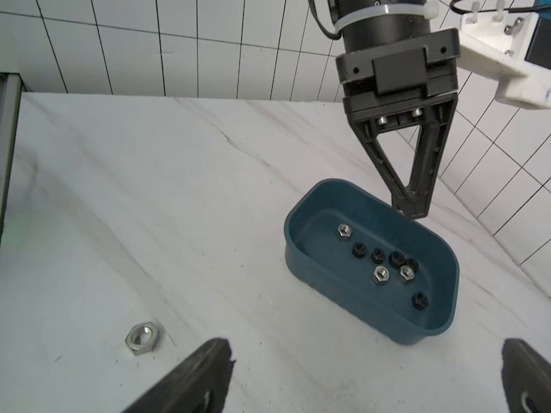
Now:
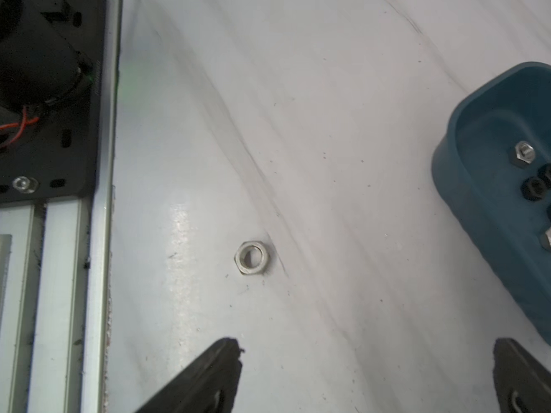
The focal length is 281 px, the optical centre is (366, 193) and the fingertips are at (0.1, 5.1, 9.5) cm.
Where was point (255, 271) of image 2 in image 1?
[145, 347]
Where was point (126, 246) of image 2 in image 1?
[3, 363]
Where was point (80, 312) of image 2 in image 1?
out of view
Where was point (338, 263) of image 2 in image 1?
[221, 326]
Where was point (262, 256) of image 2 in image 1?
[152, 335]
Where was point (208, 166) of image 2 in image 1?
[96, 278]
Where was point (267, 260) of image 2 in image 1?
[157, 337]
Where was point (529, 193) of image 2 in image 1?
[357, 253]
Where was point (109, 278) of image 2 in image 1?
out of view
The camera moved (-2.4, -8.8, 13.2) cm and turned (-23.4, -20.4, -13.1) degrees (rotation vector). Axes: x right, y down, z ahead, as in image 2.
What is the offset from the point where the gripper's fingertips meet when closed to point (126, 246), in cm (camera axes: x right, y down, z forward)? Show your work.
Same point in image 1: (3, 363)
Lens distortion: small, but non-square pixels can throw off triangulation
Estimated depth ≈ 21.6 cm
Right of the camera ≈ -18.5 cm
Down from the camera ≈ 3.7 cm
From the fingertips = (right, down, depth) − fingertips = (-18.5, 3.7, 21.6) − (0.1, 5.1, 9.5) = (-18.6, -1.4, 12.1) cm
Would closing now pinch that exact spot? no
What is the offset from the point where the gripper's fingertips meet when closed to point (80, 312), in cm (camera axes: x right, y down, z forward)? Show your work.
Same point in image 1: out of view, so can't triangulate
Estimated depth ≈ 20.0 cm
Right of the camera ≈ -20.4 cm
Down from the camera ≈ 7.9 cm
From the fingertips = (right, down, depth) − fingertips = (-20.4, 7.9, 20.0) − (0.1, 5.1, 9.5) = (-20.5, 2.8, 10.5) cm
Would closing now pinch that exact spot? no
